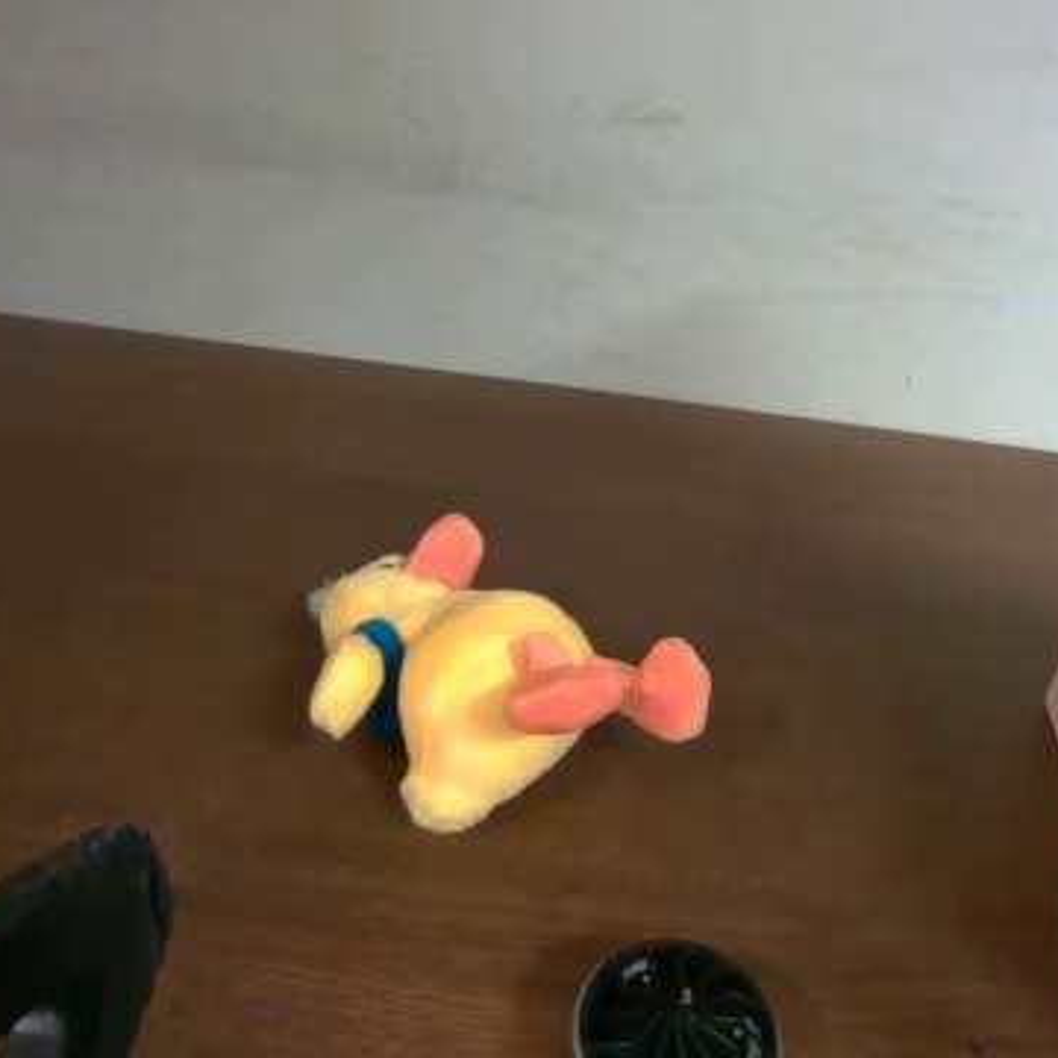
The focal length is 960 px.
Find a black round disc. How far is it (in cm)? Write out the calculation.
Location: (668, 997)
Opposite edges: (580, 999), (765, 999)
Span in pixels = 765 - 580 = 185 px
True span ≈ 4.8 cm
Depth = focal length × true span / span in pixels = 960 × 4.8 / 185 = 24.9 cm
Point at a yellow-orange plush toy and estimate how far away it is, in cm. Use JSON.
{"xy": [465, 671], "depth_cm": 29.9}
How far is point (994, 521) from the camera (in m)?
0.53
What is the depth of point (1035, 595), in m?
0.47
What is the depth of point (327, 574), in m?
0.42
